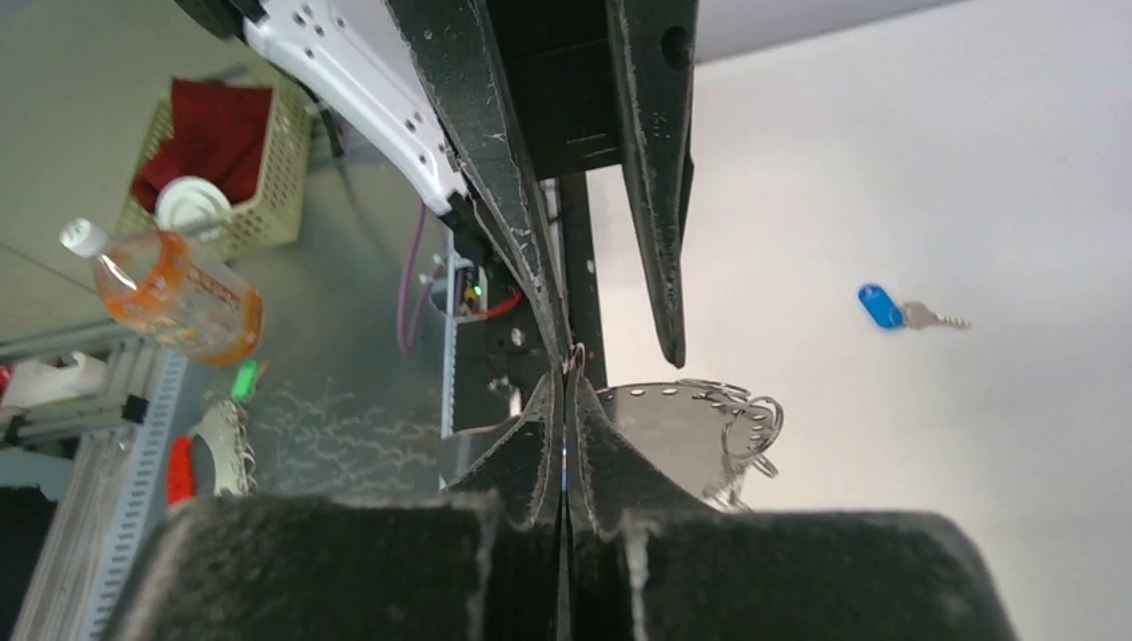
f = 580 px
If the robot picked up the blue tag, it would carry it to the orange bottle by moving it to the left in the frame.
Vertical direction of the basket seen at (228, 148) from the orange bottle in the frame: up
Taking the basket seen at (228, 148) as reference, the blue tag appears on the right side in the photo.
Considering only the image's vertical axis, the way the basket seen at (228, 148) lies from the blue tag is up.
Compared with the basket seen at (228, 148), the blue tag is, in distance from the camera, closer.
